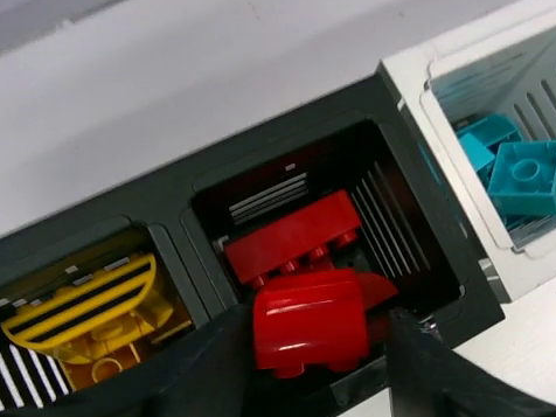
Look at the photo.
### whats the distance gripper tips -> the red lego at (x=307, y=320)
1.1 cm

